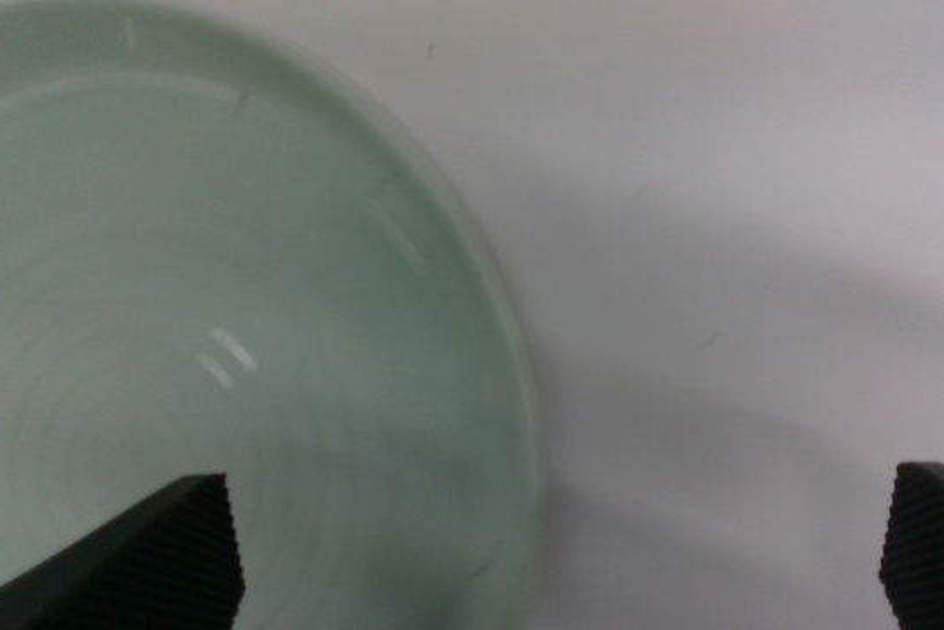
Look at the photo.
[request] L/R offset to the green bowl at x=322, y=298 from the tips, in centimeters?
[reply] Around 5.0 centimeters to the left.
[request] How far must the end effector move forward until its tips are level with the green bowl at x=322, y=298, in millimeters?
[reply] Approx. 56 millimeters.
